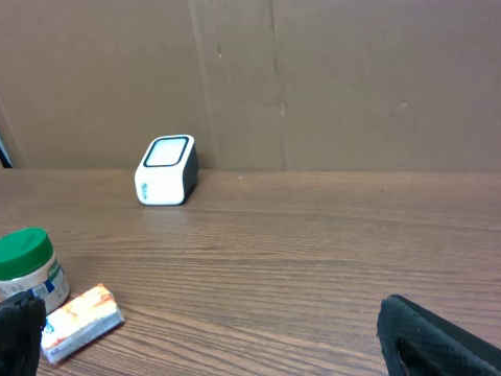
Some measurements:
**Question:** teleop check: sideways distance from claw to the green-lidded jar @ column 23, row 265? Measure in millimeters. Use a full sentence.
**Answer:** The side offset from the fingertips to the green-lidded jar @ column 23, row 265 works out to 200 millimeters left.

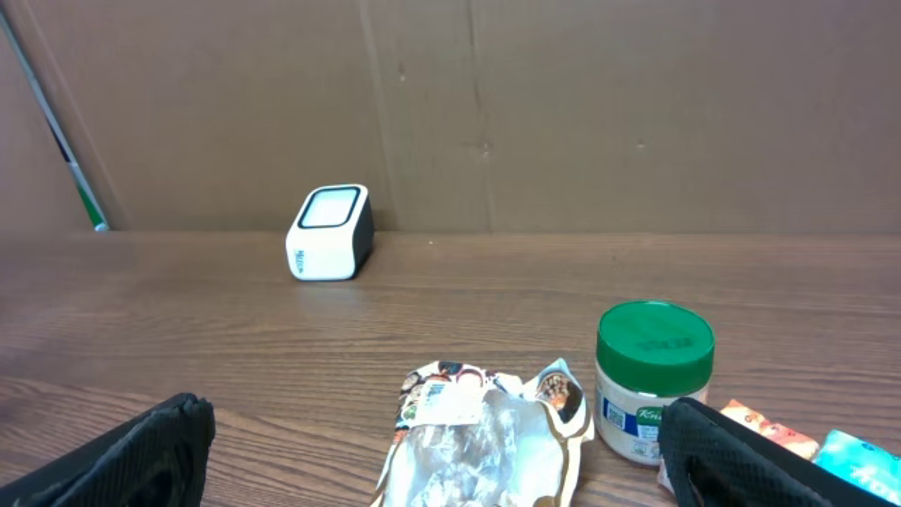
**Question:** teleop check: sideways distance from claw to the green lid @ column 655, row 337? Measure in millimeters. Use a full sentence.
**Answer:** The side offset from the fingertips to the green lid @ column 655, row 337 works out to 123 millimeters right.

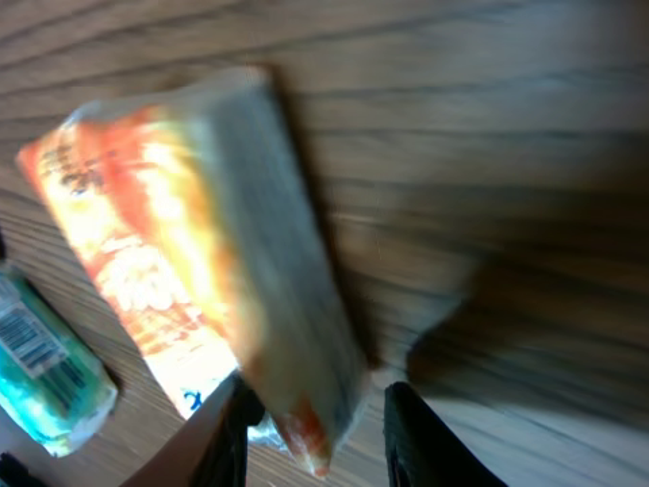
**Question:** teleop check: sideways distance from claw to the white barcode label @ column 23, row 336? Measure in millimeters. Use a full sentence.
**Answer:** The side offset from the fingertips to the white barcode label @ column 23, row 336 works out to 125 millimeters left.

